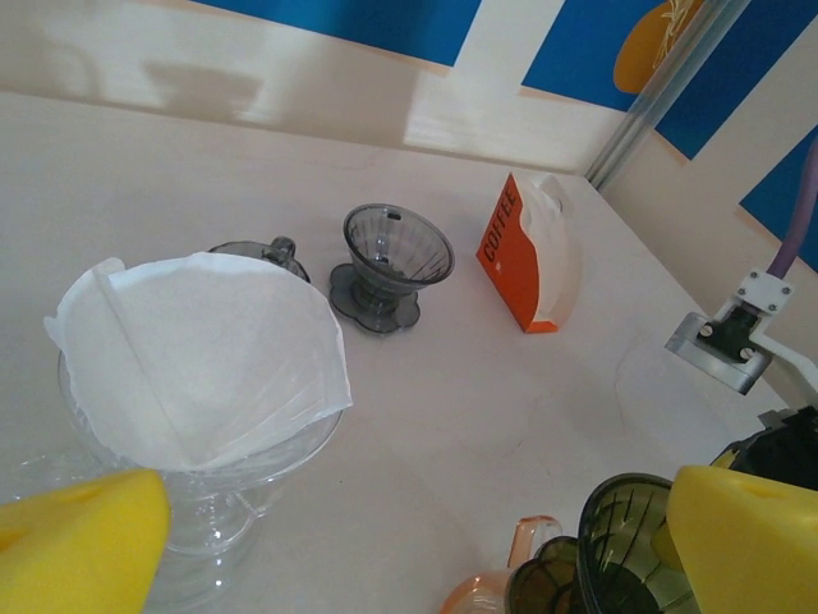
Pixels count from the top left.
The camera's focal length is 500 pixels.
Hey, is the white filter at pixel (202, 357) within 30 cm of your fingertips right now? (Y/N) Y.
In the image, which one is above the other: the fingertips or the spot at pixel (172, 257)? The spot at pixel (172, 257).
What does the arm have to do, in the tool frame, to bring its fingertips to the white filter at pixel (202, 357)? 9.6 cm left, 4.7 cm down, 12.5 cm forward.
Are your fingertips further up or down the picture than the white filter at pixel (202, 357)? Down.
